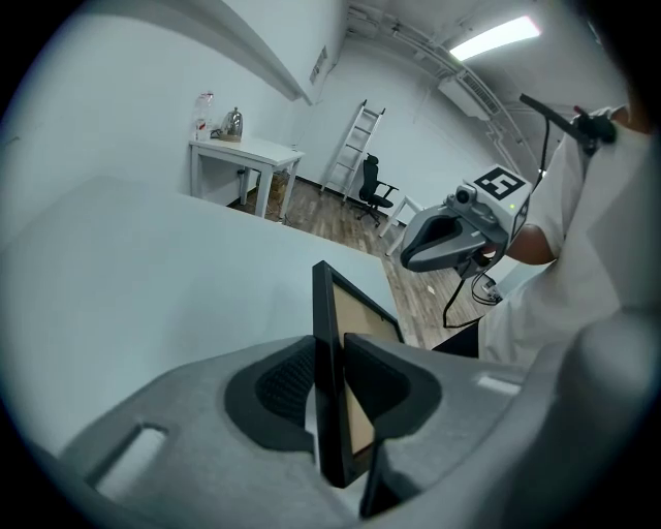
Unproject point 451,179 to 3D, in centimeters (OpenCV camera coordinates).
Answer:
(289.7, -195.1, 295.7)

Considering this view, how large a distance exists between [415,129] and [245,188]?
342.1 centimetres

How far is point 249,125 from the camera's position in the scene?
3.490 feet

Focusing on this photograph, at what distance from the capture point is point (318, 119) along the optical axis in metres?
2.397

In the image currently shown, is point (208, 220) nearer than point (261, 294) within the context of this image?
No

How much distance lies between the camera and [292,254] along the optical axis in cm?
33.1

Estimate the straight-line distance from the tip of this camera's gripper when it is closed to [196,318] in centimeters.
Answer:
20.4

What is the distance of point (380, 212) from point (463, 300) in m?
2.485

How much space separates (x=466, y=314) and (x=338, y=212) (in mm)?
2611

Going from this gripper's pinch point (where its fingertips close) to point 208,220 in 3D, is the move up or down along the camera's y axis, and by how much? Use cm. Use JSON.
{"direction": "up", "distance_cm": 14.4}

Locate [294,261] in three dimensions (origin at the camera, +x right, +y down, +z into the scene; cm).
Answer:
(-7.7, 0.4, 31.8)

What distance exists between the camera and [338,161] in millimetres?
2890

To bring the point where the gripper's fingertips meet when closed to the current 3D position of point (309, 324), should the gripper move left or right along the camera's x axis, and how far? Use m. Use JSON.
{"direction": "left", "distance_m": 0.044}

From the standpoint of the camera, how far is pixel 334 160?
2917mm

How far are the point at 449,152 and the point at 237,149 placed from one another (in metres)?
4.164

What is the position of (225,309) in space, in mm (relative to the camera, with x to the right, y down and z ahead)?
(-154, 72, 195)

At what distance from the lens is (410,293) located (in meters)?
1.664

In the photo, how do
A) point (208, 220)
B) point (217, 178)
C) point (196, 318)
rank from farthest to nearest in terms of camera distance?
point (217, 178)
point (208, 220)
point (196, 318)

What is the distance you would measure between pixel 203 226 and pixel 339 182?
3.347m

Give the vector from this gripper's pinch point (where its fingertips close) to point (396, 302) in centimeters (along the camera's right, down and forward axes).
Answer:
(63.2, 37.0, 134.7)

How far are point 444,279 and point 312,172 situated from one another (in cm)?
332.9

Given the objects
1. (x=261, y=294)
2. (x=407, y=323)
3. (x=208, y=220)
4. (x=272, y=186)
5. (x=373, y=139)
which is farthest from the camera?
(x=373, y=139)

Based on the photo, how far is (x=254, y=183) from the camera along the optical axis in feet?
6.132

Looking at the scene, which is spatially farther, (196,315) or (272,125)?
(272,125)

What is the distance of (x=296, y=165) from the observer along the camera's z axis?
1.308 m

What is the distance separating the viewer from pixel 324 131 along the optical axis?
255.6cm
